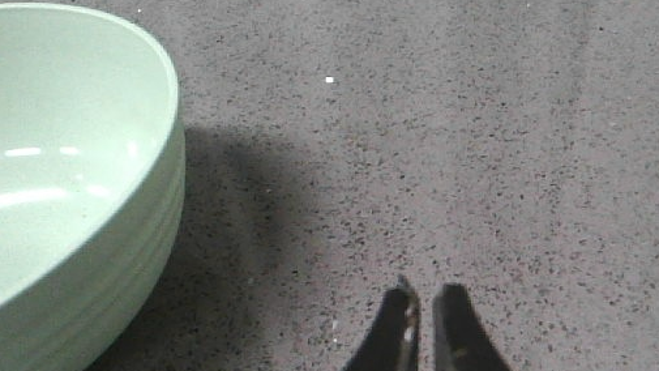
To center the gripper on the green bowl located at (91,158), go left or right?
left
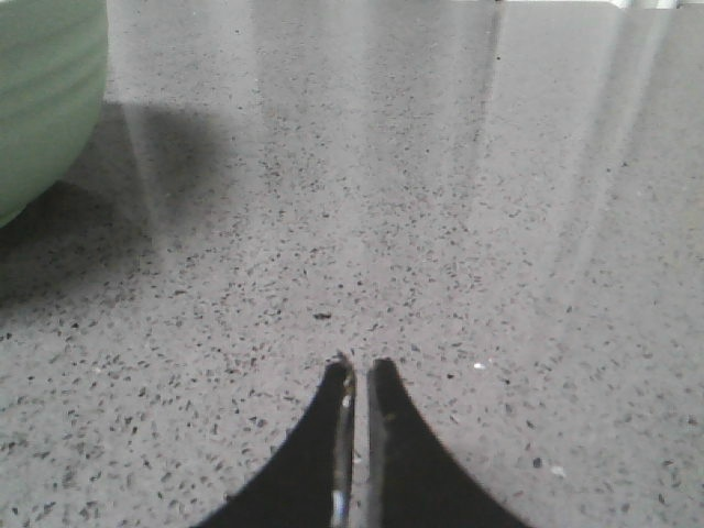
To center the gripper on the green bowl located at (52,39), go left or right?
left
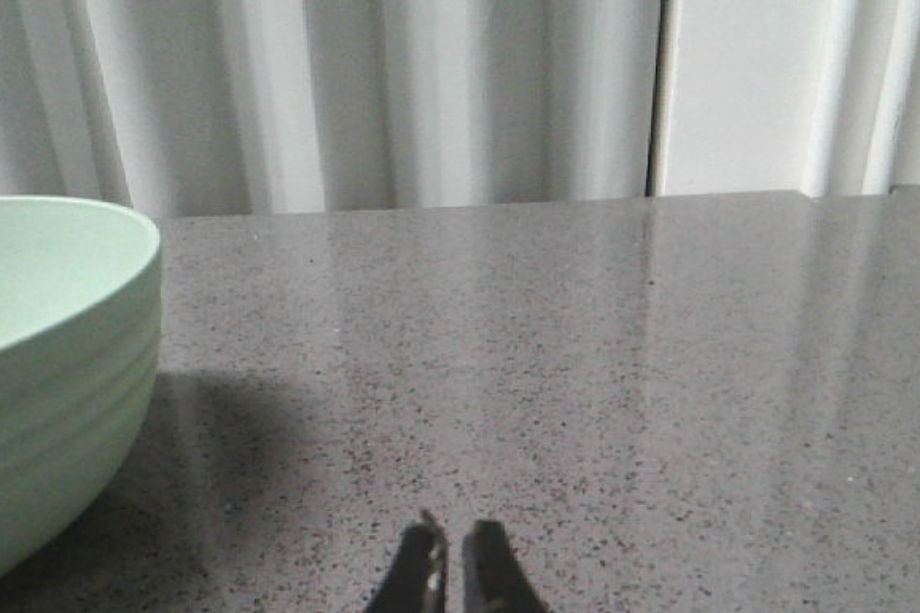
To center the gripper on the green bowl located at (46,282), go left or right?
left
